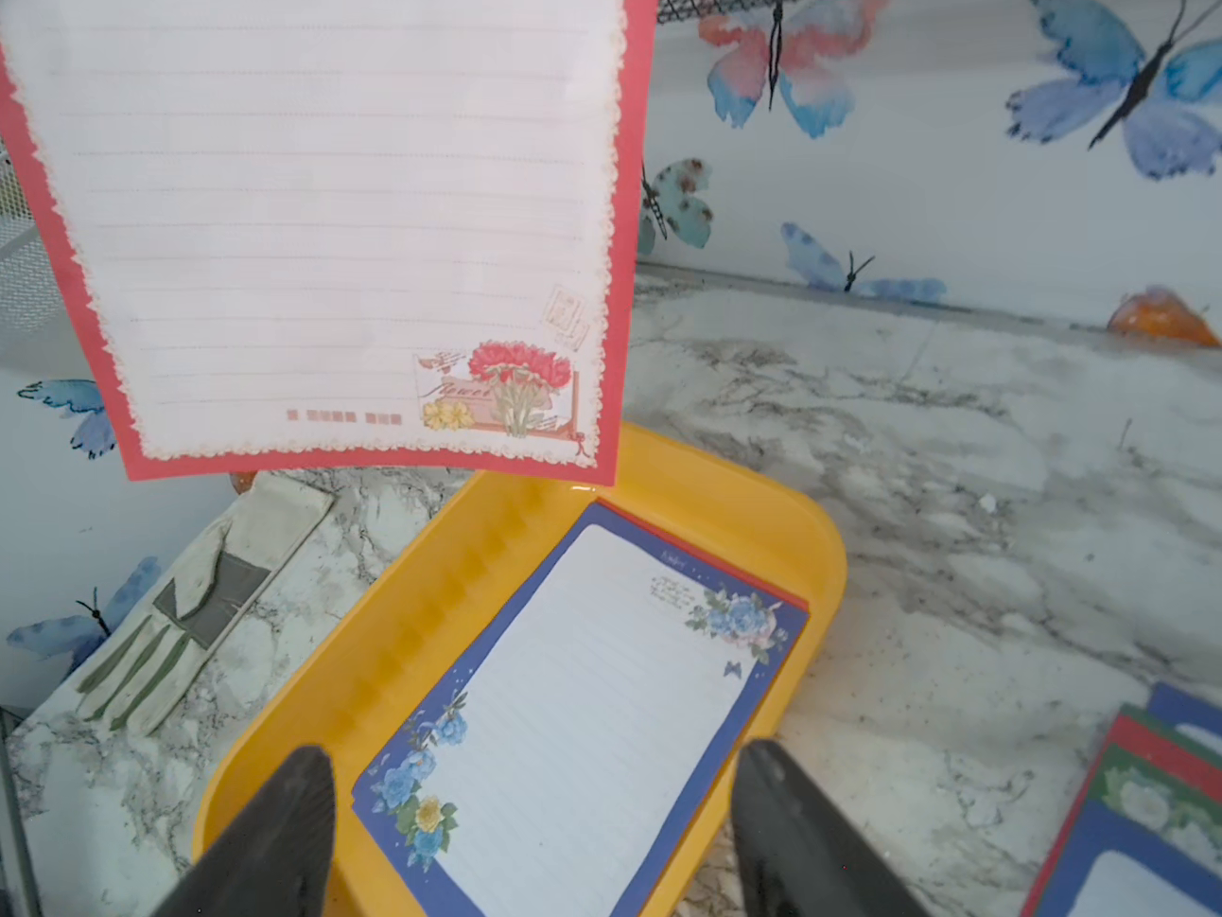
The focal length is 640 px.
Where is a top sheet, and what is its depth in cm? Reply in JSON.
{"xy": [314, 67], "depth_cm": 14.6}
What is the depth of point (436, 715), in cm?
41.7
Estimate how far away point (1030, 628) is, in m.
0.34
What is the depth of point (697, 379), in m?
0.55
